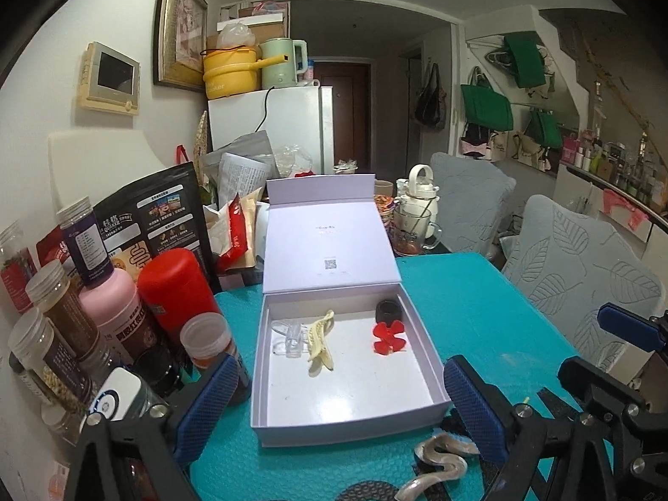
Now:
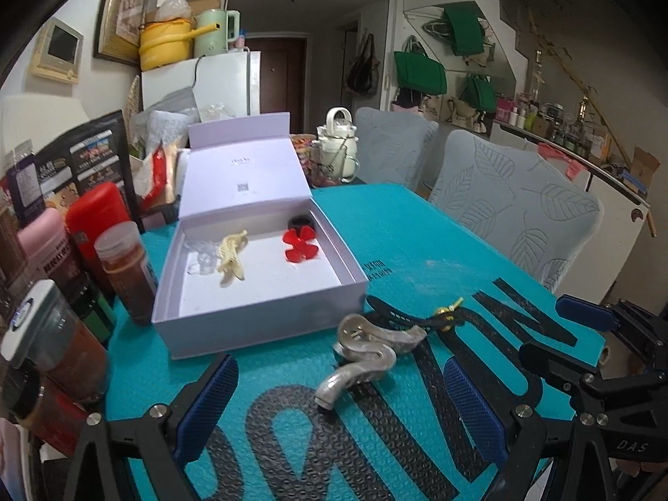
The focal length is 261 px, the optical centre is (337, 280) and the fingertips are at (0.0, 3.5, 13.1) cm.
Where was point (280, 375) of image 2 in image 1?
[365, 472]
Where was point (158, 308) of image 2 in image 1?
[254, 408]
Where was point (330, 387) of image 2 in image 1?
[411, 492]
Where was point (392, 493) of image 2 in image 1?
out of view
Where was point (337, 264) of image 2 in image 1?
[424, 365]
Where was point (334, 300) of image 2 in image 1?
[420, 415]
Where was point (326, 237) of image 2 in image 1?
[413, 331]
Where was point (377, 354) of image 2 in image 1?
[452, 465]
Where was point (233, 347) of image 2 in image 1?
[323, 442]
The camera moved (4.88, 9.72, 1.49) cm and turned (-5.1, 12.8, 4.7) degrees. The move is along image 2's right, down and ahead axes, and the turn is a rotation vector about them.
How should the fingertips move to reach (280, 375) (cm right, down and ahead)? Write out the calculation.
In image 1: (365, 472)
Lens distortion: too large to triangulate
Depth ≈ 23.4 cm
Right of the camera ≈ -5.5 cm
Down from the camera ≈ 9.1 cm
Offset = (right, down, depth) - fingertips = (-5.5, 9.1, 23.4) - (0.0, 3.5, 13.1) = (-5.5, 5.6, 10.3) cm
Between the fingers? no
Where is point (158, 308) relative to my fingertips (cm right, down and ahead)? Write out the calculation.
In image 1: (254, 408)
Lens distortion: too large to triangulate
Depth ≈ 21.6 cm
Right of the camera ≈ -18.0 cm
Down from the camera ≈ 2.8 cm
Offset = (right, down, depth) - fingertips = (-18.0, 2.8, 21.6) - (0.0, 3.5, 13.1) = (-18.0, -0.7, 8.5) cm
Between the fingers? no
